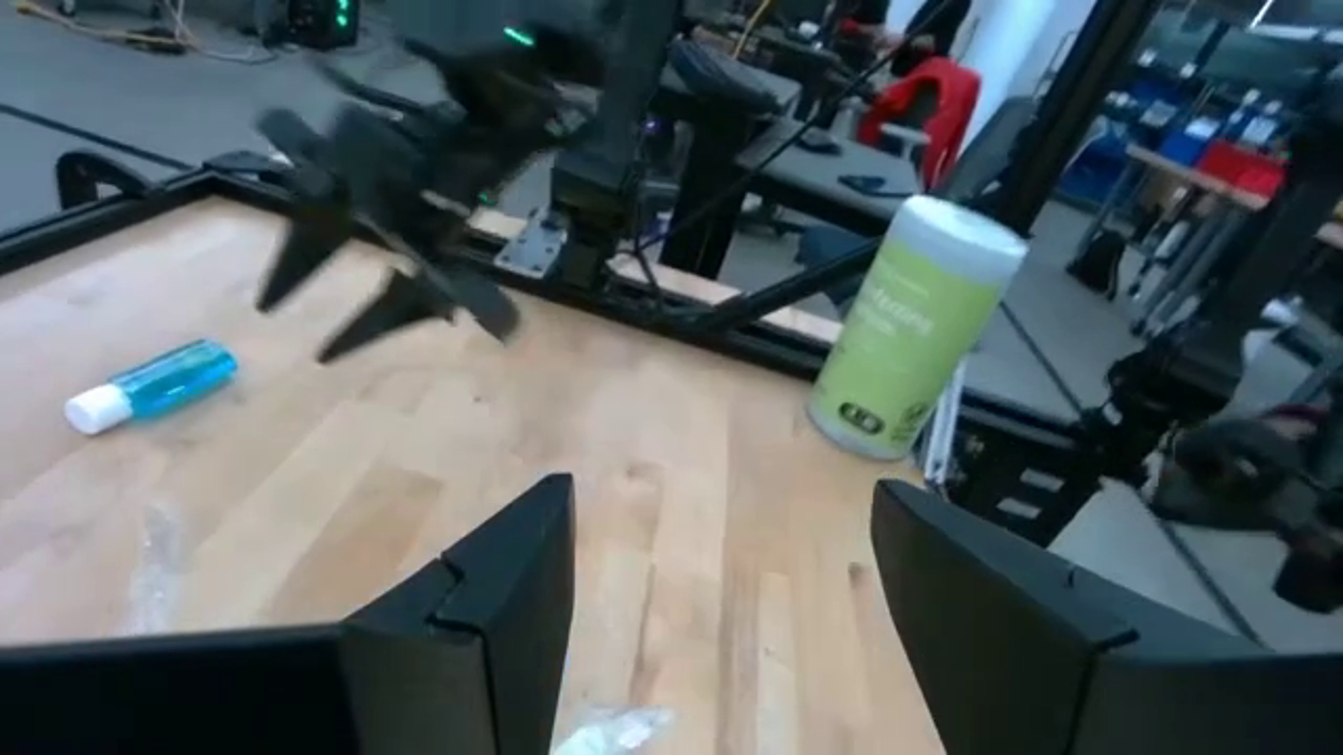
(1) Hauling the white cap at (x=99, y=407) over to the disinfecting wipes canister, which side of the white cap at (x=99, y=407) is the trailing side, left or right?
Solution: Left
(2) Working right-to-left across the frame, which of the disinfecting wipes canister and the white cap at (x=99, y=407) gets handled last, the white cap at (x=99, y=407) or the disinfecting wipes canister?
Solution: The white cap
